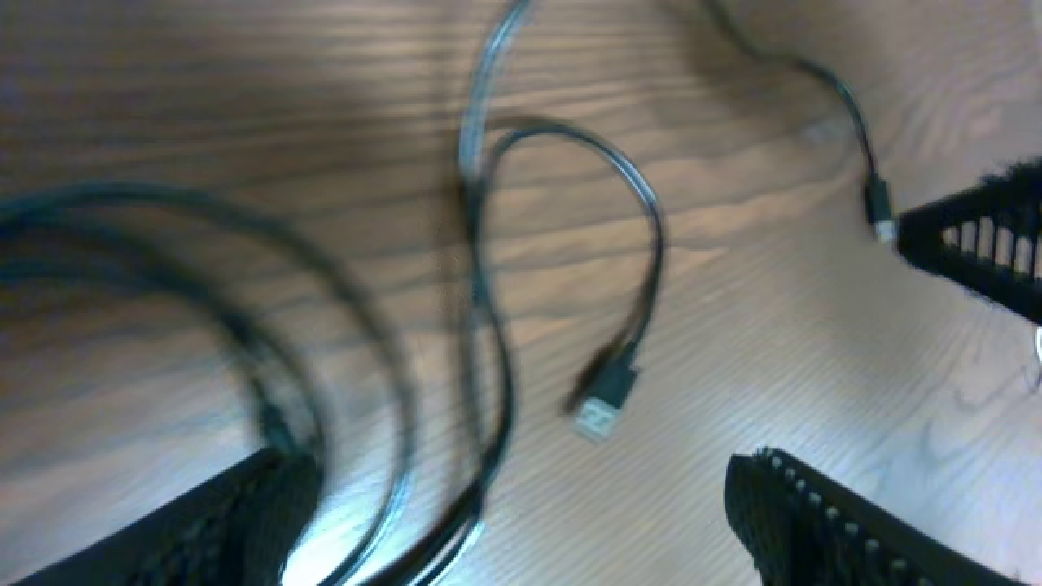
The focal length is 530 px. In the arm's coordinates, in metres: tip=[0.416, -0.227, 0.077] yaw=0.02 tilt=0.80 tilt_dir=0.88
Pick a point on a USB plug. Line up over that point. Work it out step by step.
USB plug: pixel (599, 404)
Going straight down, the gripper lands at: (371, 426)
Error right in the picture ~ 0.082 m
Error up in the picture ~ 0.005 m
Picture right, in the arm's axes = (cos(yaw), sin(yaw)) = (cos(0.02), sin(0.02)) = (1.000, 0.020)
Picture up, in the arm's axes = (-sin(yaw), cos(yaw)) = (-0.020, 1.000)
Move = error right * picture right + error up * picture up = 0.082 * (1.000, 0.020) + 0.005 * (-0.020, 1.000) = (0.082, 0.007) m
New position = tip + move = (0.416, -0.227) + (0.082, 0.007) = (0.498, -0.220) m
Length of the move = sqrt(0.082**2 + 0.007**2) = 0.082 m
Lined up already (within 0.02 m)? 0.082 >= 0.02, so no
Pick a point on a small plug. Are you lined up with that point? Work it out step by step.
Small plug: pixel (880, 209)
Going straight down, the gripper lands at: (371, 426)
Error right in the picture ~ 0.323 m
Error up in the picture ~ 0.121 m
Picture right, in the arm's axes = (cos(yaw), sin(yaw)) = (cos(0.02), sin(0.02)) = (1.000, 0.020)
Picture up, in the arm's axes = (-sin(yaw), cos(yaw)) = (-0.020, 1.000)
Move = error right * picture right + error up * picture up = 0.323 * (1.000, 0.020) + 0.121 * (-0.020, 1.000) = (0.321, 0.127) m
New position = tip + move = (0.416, -0.227) + (0.321, 0.127) = (0.737, -0.100) m
Length of the move = sqrt(0.321**2 + 0.127**2) = 0.345 m
Lined up (within 0.02 m)? 0.345 >= 0.02, so no
